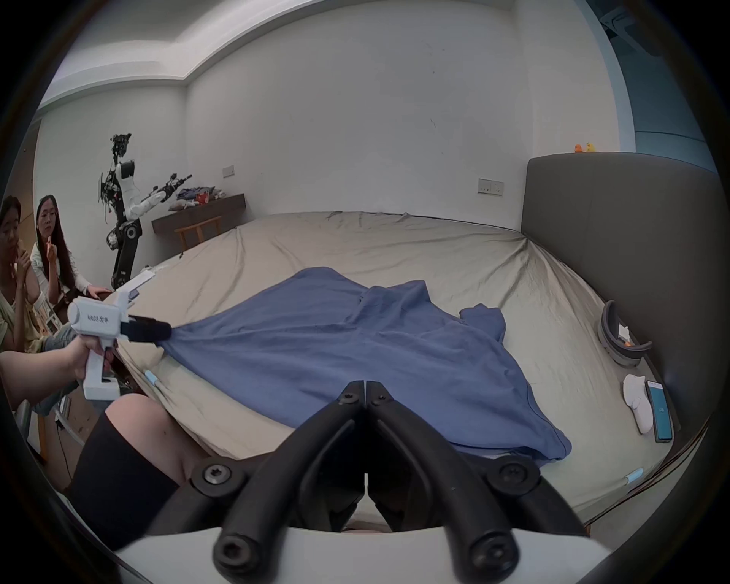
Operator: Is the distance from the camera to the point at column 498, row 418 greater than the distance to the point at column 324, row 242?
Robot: no
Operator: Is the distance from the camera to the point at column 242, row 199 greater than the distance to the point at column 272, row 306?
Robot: yes
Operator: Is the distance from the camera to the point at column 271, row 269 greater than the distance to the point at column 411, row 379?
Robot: yes
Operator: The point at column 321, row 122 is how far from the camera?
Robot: The camera is 121.4 cm from the point at column 321, row 122.
